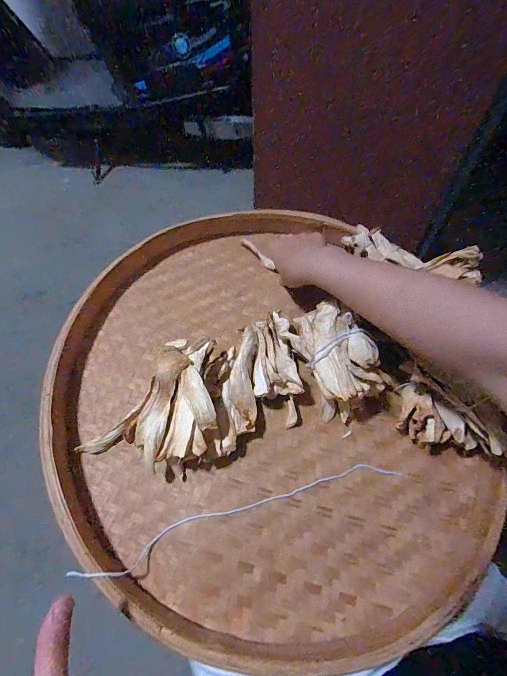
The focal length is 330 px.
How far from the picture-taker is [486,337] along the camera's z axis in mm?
255

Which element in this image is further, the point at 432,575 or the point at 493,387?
the point at 432,575

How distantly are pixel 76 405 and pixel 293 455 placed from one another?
287 millimetres

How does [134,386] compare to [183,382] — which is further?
[134,386]

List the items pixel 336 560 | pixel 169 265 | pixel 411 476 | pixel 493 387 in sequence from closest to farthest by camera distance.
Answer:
pixel 493 387 → pixel 336 560 → pixel 411 476 → pixel 169 265

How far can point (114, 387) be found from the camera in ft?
1.450

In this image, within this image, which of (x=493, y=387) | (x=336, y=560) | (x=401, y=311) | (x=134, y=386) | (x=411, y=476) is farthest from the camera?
(x=134, y=386)

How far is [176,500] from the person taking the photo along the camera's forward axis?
36.9cm

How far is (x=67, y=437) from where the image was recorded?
0.395 metres

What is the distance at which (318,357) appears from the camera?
0.398m

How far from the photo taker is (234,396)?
0.382 metres

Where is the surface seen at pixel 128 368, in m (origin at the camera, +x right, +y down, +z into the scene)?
(-0.173, 0.042, 0.453)

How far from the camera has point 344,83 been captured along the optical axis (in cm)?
43.5

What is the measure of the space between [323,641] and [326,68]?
2.203 ft

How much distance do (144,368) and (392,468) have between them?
0.343 meters

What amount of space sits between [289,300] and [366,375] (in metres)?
0.194

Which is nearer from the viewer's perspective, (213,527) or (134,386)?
(213,527)

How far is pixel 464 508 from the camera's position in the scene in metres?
0.370

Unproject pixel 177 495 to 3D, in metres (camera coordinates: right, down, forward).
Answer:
(-0.086, 0.179, 0.371)

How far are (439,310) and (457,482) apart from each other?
0.232 metres

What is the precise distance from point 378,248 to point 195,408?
0.336 metres

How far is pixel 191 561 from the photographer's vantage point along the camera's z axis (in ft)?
1.122

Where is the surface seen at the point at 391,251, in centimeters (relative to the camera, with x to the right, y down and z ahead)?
(19.6, -12.3, 46.4)
